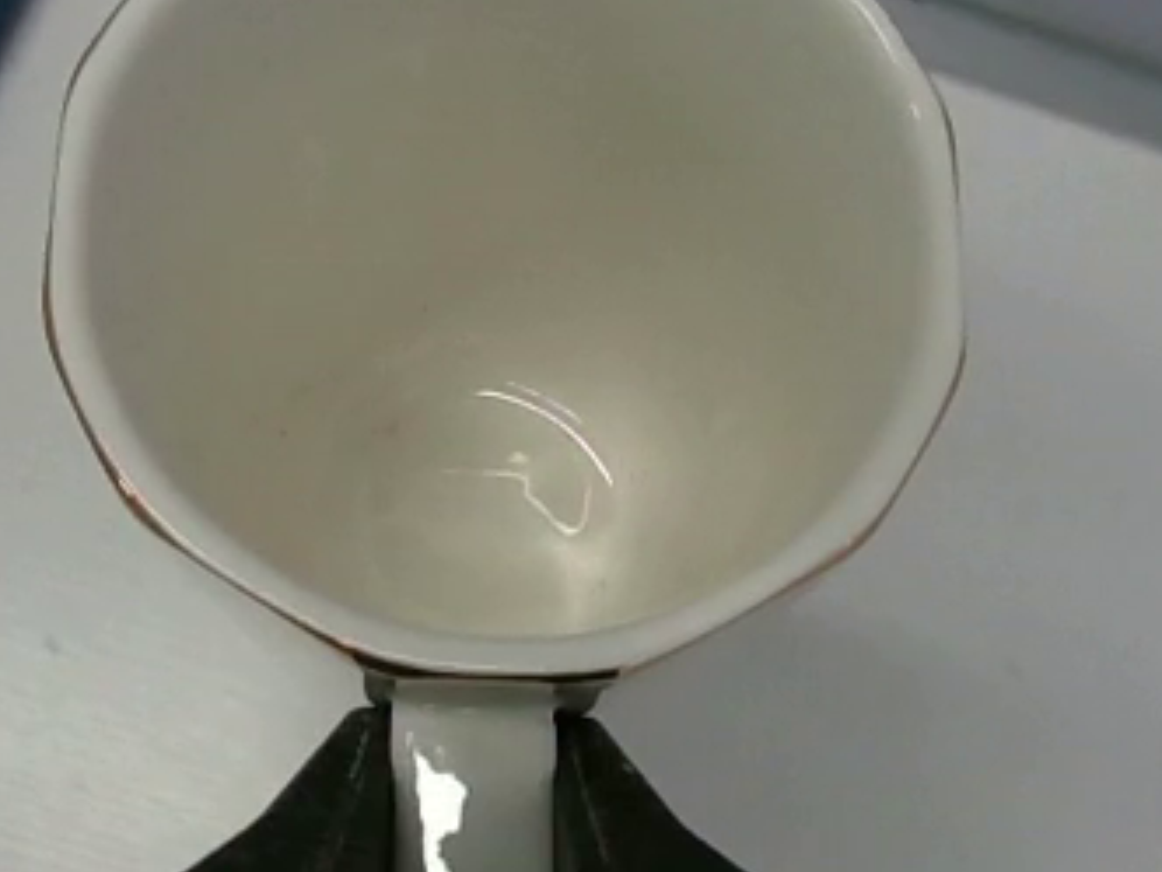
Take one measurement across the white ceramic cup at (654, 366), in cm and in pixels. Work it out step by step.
Real span ≈ 7.3 cm
Edge pixels: (221, 573), (954, 225)
Span in the image = √((954 − 221)² + (573 − 225)²) = 811 px
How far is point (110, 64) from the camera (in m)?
0.123
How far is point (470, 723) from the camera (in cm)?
12.6
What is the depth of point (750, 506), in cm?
15.4
